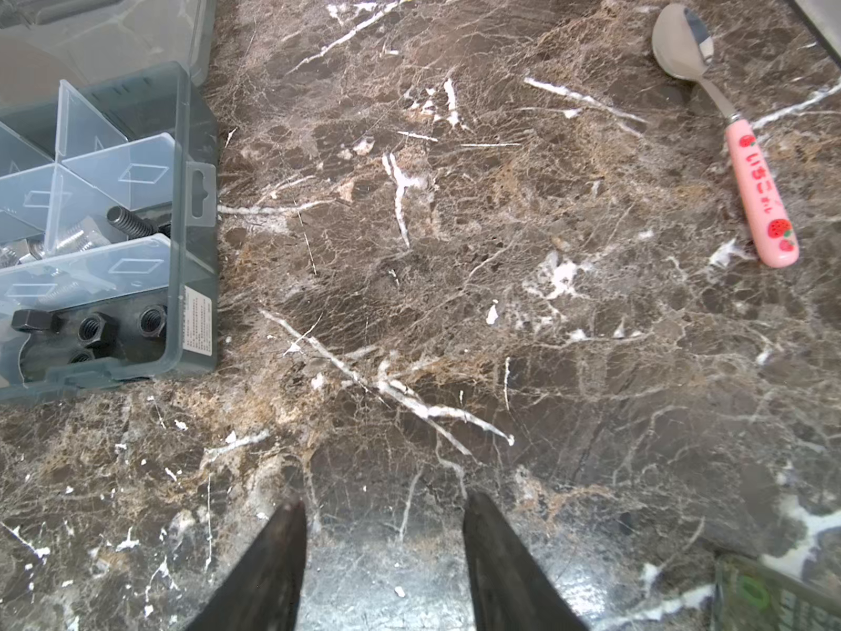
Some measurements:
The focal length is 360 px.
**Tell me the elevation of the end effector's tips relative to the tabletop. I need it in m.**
The drop is 0.110 metres.

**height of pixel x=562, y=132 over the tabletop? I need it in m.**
It's 0.000 metres up.

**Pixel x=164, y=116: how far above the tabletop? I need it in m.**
It's 0.018 metres up.

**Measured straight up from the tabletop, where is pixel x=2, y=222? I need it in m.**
It's 0.031 metres up.

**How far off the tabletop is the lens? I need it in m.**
The camera is at 0.213 metres.

